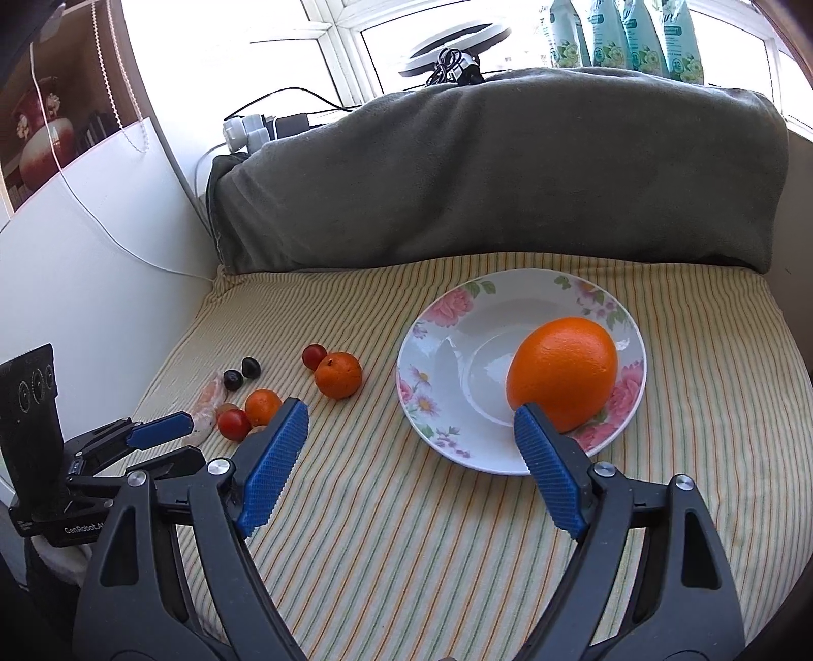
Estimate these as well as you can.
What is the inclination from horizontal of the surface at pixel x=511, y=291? approximately 32°
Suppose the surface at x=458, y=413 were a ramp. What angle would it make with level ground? approximately 31°
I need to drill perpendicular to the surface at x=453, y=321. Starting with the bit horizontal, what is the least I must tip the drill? approximately 56°
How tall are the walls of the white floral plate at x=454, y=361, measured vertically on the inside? approximately 2.8 centimeters
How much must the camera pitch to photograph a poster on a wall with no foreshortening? approximately 41°
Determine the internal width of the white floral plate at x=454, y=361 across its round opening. approximately 16.7 centimeters
